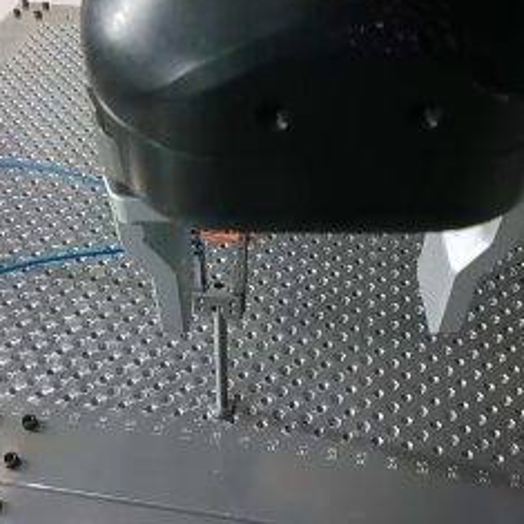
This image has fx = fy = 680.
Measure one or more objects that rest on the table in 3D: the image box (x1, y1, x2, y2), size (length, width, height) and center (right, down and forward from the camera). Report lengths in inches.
metal clamp: [194, 234, 250, 419]; [1.1, 1.1, 5.7]; [-1.0, 2.3, 16.7] in

